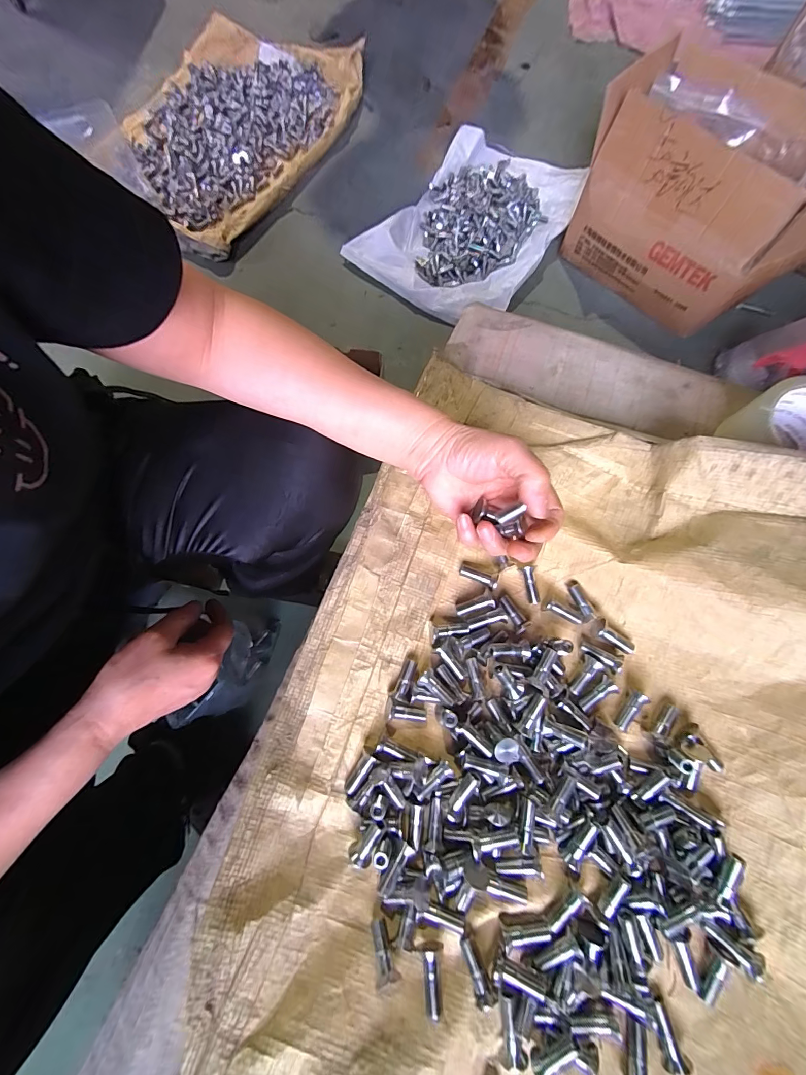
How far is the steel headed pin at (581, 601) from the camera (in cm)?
37.0
